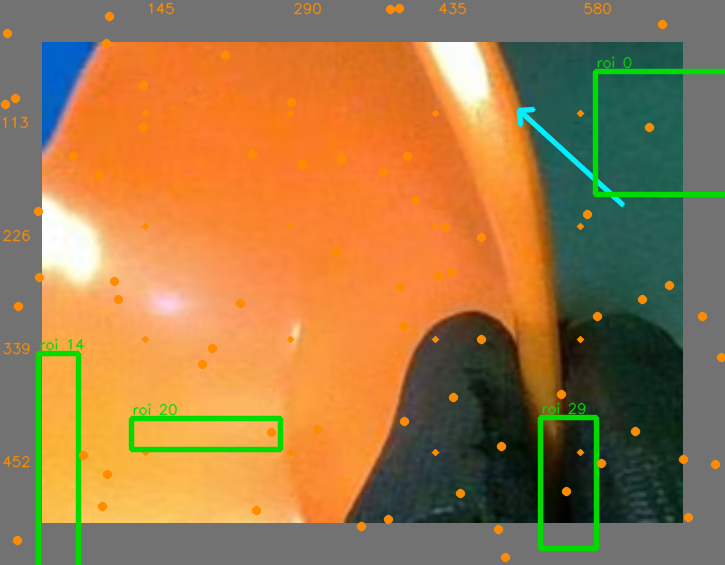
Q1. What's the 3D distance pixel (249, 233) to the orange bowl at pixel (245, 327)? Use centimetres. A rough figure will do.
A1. 2

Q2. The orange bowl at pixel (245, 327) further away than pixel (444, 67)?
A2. yes

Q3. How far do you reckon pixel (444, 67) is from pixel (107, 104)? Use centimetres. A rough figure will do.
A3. 14

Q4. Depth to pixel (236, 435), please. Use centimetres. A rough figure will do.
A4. 21

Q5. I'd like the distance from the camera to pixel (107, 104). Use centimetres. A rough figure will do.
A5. 20

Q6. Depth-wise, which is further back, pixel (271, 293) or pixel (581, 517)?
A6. pixel (271, 293)

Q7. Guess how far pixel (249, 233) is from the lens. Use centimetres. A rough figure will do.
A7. 20

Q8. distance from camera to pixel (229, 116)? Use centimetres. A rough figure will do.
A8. 19

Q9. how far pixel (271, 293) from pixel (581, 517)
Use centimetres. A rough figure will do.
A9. 14

